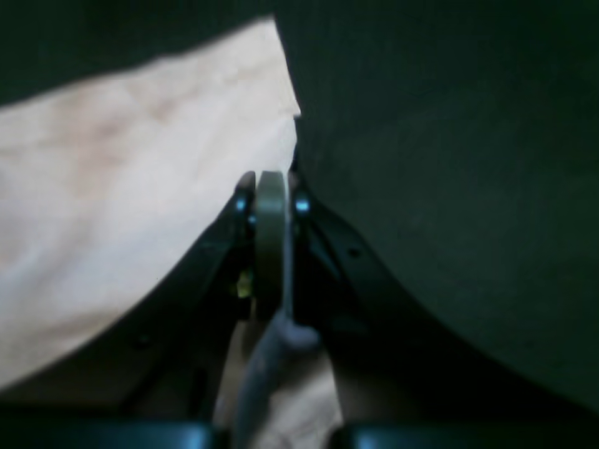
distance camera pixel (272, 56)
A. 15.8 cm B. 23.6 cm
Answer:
A
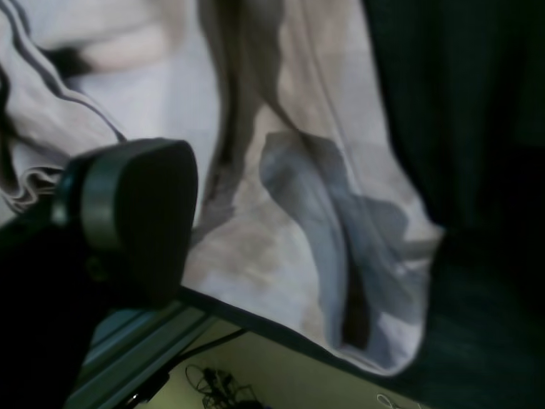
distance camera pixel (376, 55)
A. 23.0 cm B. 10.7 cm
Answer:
B
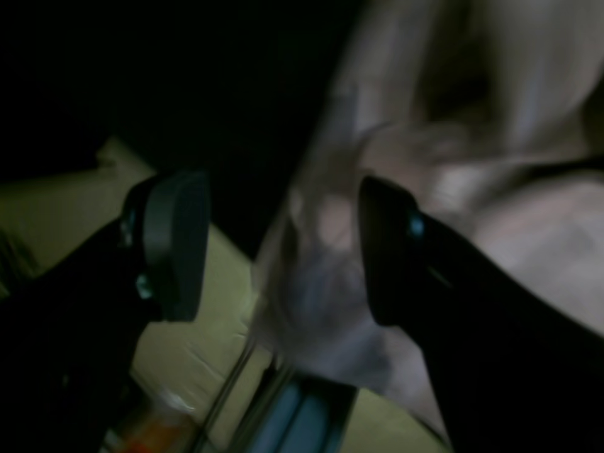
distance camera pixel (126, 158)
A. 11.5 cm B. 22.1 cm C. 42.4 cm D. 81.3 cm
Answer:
B
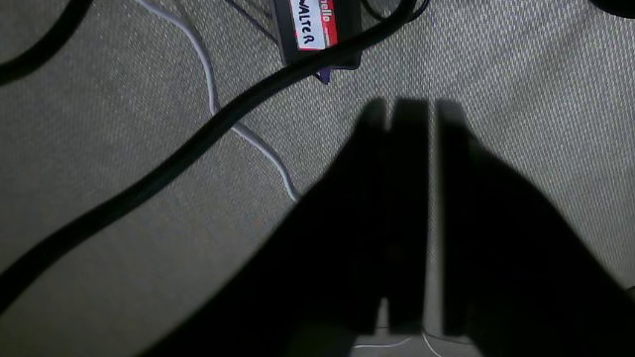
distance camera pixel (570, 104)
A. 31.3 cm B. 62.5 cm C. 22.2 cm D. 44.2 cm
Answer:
B
